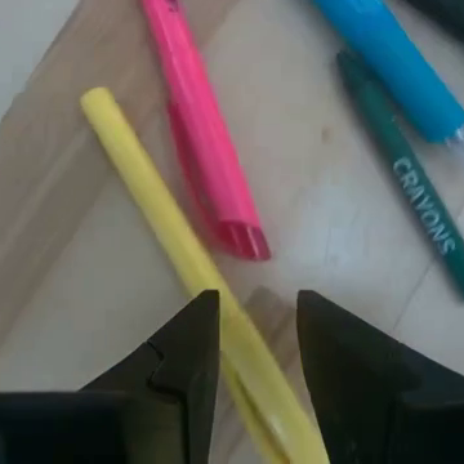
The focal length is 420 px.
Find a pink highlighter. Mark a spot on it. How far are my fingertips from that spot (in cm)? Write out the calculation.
Where the fingertips would meet: at (259, 306), depth ≈ 10.9 cm
Pink highlighter: at (197, 123), depth ≈ 11.7 cm
Forward = object depth - fingertip depth = 11.7 - 10.9 = 0.8 cm
Right of the fingertips ≈ -1.6 cm
Down from the fingertips ≈ -5.0 cm
Distance = sqrt(forward^2 + right^2 + down^2) = sqrt(0.8^2 + (-1.6)^2 + (-5.0)^2) = 5.3 cm
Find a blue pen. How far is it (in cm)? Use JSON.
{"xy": [392, 58], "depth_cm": 12.0}
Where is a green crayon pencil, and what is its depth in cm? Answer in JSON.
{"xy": [424, 221], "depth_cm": 12.7}
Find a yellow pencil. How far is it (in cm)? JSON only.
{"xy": [179, 245], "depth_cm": 11.9}
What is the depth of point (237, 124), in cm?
12.7
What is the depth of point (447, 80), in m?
0.13
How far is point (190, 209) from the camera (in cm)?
12.4
